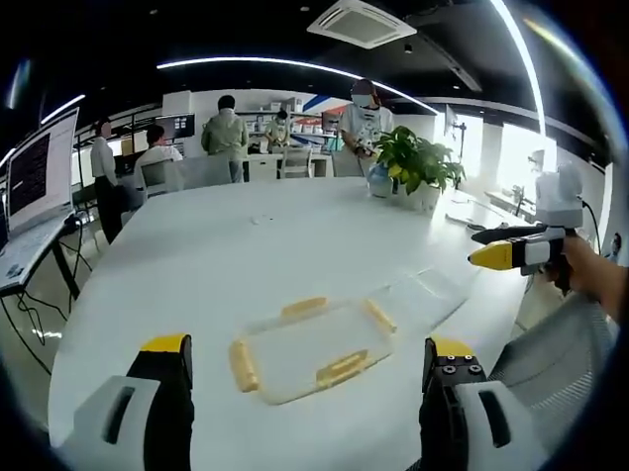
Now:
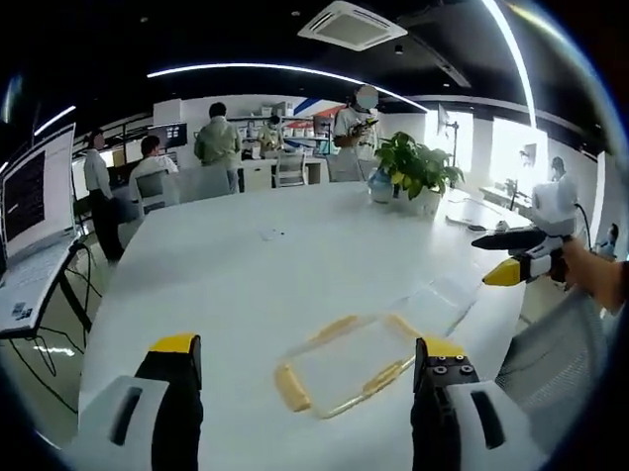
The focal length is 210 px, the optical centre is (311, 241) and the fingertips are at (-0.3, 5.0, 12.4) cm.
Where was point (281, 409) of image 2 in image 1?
[231, 388]
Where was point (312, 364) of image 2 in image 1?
[269, 343]
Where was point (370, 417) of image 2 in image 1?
[328, 410]
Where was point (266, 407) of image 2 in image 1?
[218, 384]
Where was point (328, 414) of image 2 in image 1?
[277, 400]
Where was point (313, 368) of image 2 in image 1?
[269, 348]
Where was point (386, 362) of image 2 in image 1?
[349, 351]
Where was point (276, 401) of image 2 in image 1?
[228, 378]
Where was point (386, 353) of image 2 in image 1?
[351, 342]
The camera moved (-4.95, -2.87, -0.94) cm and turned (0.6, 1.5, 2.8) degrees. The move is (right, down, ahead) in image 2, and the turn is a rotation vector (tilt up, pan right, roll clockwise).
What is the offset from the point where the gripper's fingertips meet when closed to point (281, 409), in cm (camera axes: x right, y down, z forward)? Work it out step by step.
In image 1: (231, 388)
Lens distortion: too large to triangulate
Depth by eye ≈ 17.7 cm
Right of the camera ≈ -3.3 cm
Down from the camera ≈ 18.8 cm
Offset = (right, down, depth) − fingertips = (-3.3, 18.8, 17.7) − (-0.3, 5.0, 12.4) = (-3.0, 13.8, 5.3) cm
Between the fingers? no
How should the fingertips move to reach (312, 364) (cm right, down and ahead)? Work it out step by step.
In image 1: (269, 343)
Lens distortion: too large to triangulate
Depth by eye ≈ 23.6 cm
Right of the camera ≈ 0.1 cm
Down from the camera ≈ 15.8 cm
Offset = (right, down, depth) − fingertips = (0.1, 15.8, 23.6) − (-0.3, 5.0, 12.4) = (0.4, 10.8, 11.2) cm
Between the fingers? no
